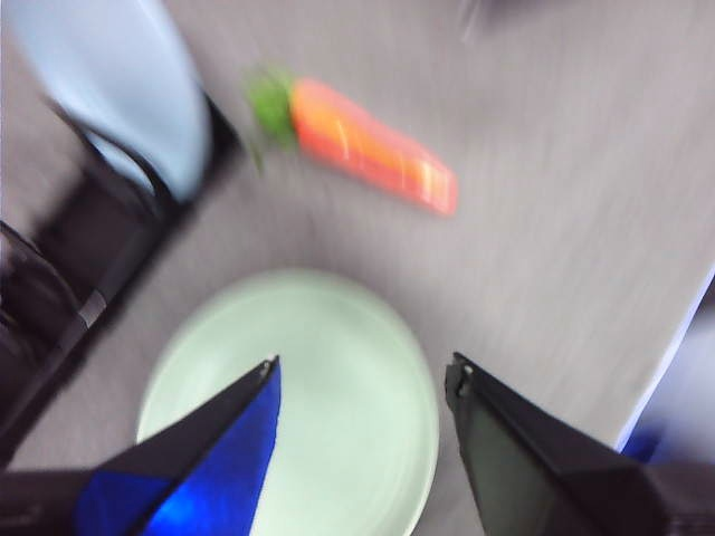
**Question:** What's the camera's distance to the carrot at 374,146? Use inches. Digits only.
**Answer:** 15.3

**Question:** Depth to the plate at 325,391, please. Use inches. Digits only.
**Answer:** 13.4

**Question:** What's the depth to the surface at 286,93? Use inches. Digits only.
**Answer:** 16.0

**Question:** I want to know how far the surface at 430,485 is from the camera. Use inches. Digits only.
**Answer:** 11.8

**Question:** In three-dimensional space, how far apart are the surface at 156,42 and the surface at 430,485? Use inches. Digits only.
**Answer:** 12.6

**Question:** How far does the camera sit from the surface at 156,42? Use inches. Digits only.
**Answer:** 12.6

